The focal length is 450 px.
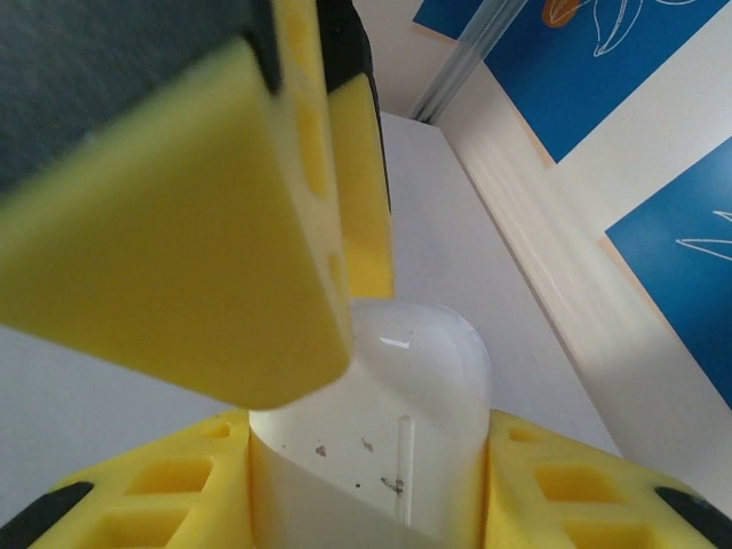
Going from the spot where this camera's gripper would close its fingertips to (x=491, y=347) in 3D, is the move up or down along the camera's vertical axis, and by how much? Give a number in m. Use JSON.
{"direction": "down", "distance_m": 0.054}

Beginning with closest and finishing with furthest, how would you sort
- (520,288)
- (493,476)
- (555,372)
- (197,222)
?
(197,222), (493,476), (555,372), (520,288)

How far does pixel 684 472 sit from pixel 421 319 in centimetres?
59.8

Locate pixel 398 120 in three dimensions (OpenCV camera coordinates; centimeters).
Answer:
(6.0, -26.4, 76.9)

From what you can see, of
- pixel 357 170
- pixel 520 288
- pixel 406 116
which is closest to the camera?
pixel 357 170

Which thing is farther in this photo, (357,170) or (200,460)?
(357,170)

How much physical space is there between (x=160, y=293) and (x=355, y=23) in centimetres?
9.1

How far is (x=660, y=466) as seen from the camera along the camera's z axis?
20.65 inches

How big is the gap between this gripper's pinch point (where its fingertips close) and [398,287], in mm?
432

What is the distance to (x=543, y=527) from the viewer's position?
55 millimetres

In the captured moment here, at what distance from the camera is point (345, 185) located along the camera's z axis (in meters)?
0.117

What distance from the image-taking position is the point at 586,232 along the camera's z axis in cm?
60.9

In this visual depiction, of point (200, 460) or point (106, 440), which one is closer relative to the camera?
point (200, 460)

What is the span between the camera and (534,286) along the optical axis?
67.2 cm

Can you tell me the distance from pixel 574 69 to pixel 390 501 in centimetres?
70.9

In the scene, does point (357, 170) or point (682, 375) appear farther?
point (682, 375)

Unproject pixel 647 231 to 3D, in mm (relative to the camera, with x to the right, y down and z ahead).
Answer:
(347, -53, 545)

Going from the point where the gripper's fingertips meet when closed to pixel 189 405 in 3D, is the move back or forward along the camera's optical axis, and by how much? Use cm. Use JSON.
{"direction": "forward", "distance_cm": 24.1}

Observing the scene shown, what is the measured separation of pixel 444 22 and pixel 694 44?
0.356m

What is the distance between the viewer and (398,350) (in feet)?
0.239

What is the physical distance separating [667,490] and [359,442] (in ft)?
0.144

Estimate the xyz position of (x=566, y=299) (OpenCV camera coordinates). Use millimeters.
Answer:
(285, 34, 630)

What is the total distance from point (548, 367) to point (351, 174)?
53.4 centimetres

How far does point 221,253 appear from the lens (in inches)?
1.77

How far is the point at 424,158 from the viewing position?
28.97 inches

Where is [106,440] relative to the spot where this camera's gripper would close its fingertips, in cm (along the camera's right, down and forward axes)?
(-17.3, 7.7, 20.3)

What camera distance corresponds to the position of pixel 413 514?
0.231ft
